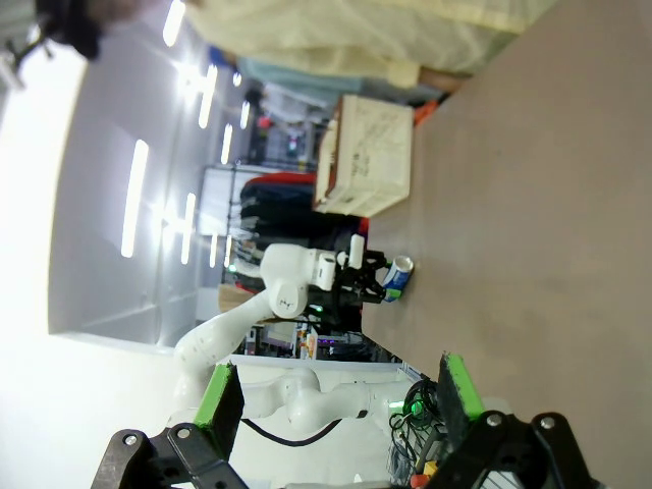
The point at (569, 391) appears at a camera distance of 337 millimeters.
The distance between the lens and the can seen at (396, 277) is 879 millimeters.
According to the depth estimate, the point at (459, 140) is 681 millimeters from the camera.
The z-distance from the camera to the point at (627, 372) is 262 millimeters.
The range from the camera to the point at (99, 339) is 1731 millimeters.
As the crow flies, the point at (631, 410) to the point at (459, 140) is 573 millimeters.
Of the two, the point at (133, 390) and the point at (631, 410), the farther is the point at (133, 390).
